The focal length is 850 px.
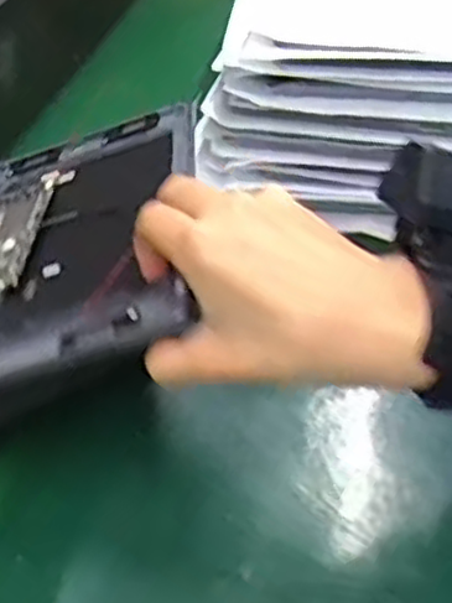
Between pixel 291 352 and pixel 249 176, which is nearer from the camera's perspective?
pixel 291 352

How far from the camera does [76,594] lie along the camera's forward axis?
361mm

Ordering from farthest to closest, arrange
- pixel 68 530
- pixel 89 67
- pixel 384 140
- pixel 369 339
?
1. pixel 89 67
2. pixel 384 140
3. pixel 68 530
4. pixel 369 339

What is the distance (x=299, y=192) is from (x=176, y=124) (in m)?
0.099

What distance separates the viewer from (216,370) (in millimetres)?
340

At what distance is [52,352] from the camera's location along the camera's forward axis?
0.366 meters

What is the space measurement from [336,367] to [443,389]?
0.043 meters

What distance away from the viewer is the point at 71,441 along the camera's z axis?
421 mm

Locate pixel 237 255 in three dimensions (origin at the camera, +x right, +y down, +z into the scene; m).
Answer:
(0.004, -0.018, 0.327)

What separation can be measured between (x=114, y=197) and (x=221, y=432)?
5.71 inches

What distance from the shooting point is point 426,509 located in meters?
0.390

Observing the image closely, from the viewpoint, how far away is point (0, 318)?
41.5 cm

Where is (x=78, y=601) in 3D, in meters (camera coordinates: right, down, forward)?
(-0.058, 0.116, 0.358)

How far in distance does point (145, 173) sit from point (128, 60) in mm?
805

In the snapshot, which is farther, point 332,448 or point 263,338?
point 332,448

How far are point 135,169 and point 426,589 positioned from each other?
0.274m

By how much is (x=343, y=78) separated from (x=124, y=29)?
762 millimetres

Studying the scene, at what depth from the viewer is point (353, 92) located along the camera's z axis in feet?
1.691

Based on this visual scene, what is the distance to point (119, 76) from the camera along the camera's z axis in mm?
1272

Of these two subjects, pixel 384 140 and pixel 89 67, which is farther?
pixel 89 67

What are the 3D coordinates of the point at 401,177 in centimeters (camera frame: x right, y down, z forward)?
(6.8, -4.8, 32.7)

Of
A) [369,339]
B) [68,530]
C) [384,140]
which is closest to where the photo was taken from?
[369,339]

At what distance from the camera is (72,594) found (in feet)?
1.185
